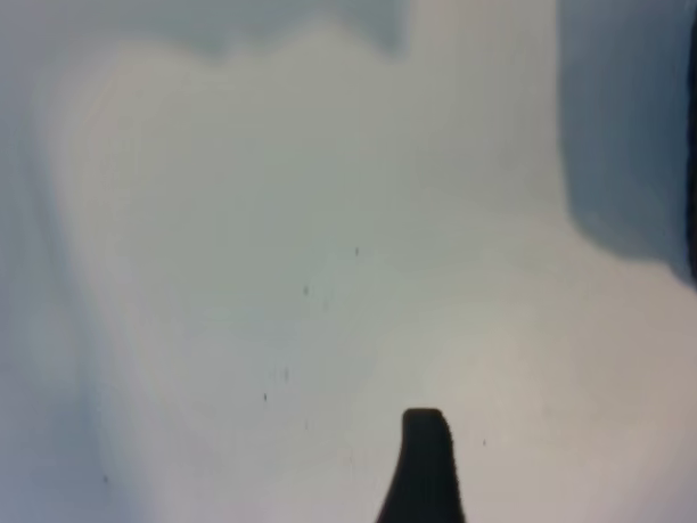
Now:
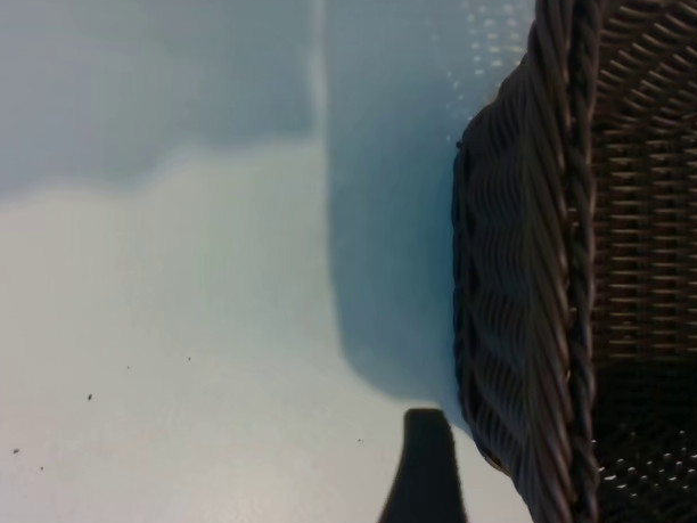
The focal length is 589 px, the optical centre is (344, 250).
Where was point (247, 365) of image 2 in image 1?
[450, 261]
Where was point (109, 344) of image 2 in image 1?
[339, 242]
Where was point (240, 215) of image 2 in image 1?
[442, 131]
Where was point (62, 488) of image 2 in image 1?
[310, 348]
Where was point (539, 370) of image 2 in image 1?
out of view
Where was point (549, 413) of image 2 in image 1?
out of view
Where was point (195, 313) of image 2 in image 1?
[405, 218]
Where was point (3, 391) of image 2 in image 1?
[268, 275]
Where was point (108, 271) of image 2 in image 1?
[336, 184]
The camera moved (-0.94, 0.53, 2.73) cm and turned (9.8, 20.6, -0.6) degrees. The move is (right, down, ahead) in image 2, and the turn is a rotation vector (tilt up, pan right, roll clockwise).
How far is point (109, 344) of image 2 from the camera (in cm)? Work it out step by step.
In image 1: (339, 242)
Lens distortion: small
With the camera's turn undone = (339, 242) rotated by (-9.8, -20.6, 0.6) degrees = (114, 347)
Parallax in x = 114 - 109 = 5 px, too small to triangulate
Depth ≈ 17.9 cm
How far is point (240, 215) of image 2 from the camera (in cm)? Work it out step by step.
In image 1: (442, 131)
Lens distortion: small
With the camera's turn undone = (442, 131) rotated by (-9.8, -20.6, 0.6) degrees = (228, 234)
Parallax in y = 234 - 215 = 19 px
Pixels from centre = 234 - 250 = -16 px
Depth = (focal length * move down - pixels from centre * move ahead) / parallax = (589 * 0.53 - (-16) * 2.73) / 19 = (312.17 - (-43.68)) / 19 = 355.85 / 19 = 18.7 cm
